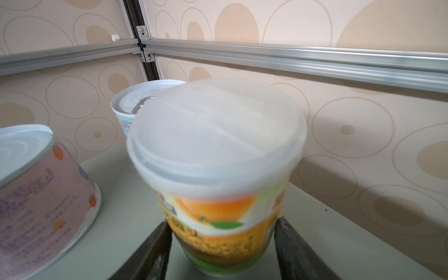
[request] How far forward of the tool tip is the pink-labelled can, along the tool axis? I need it in inches. Just the number.
[reply] 0.3
[request] In this wrist-cam shot, is the pink-labelled can right of the fingers?
[reply] nope
[request] Quick one: in the hand's frame, is the pink-labelled can up or down from the tool line, and how far? I need it in inches.
[reply] 0.6 up
